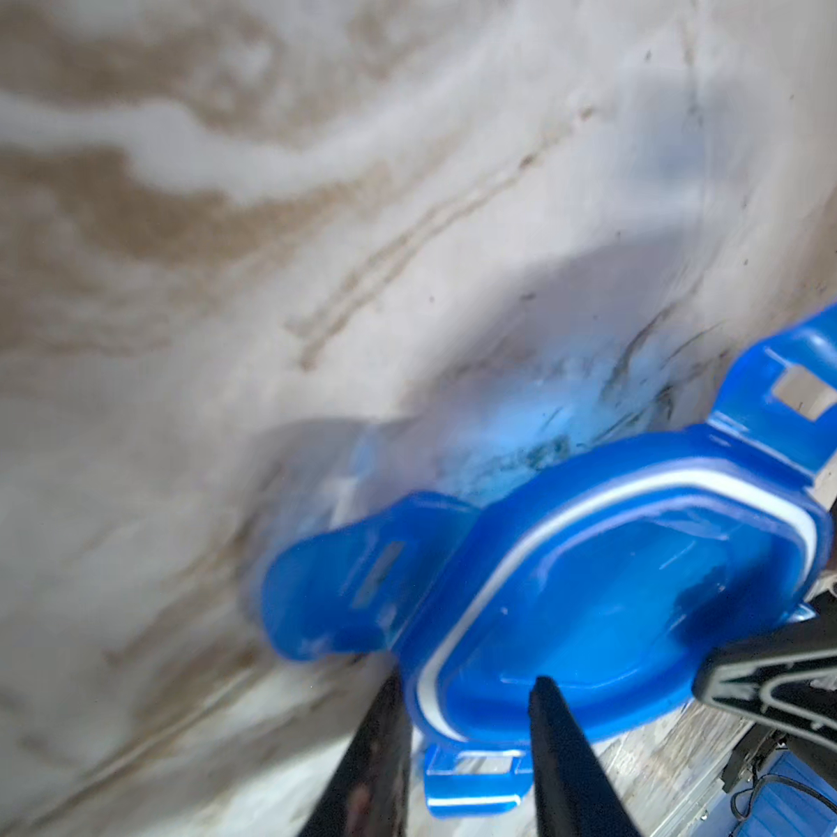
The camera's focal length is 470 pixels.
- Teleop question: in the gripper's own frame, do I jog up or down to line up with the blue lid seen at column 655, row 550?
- up
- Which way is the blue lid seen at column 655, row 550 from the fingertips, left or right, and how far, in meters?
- right by 0.035 meters
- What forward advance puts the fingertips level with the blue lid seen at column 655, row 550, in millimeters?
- 9 millimeters
